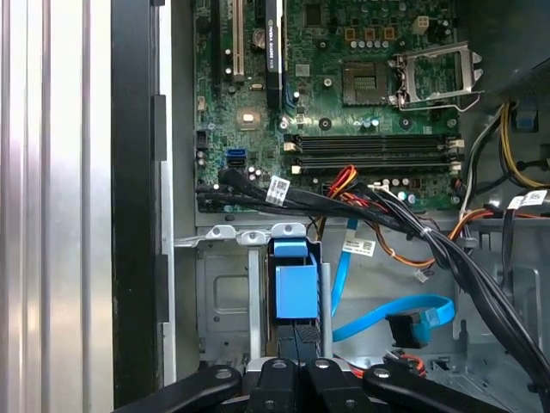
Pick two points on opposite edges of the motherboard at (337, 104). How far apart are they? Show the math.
Real size ≈ 23.3 cm
Edge pixels: (196, 104), (454, 104)
Size in pixels = 454 − 196 = 258 px
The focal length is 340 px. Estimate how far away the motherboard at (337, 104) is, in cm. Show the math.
Depth = focal length × real size / size in pixels = 340 × 23.3 / 258 = 30.7 cm
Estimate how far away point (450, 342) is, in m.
0.324
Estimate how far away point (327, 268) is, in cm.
18.1
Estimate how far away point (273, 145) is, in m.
0.314
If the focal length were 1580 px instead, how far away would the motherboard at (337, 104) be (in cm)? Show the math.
Depth = focal length × real size / size in pixels = 1580 × 23.3 / 258 = 142.7 cm
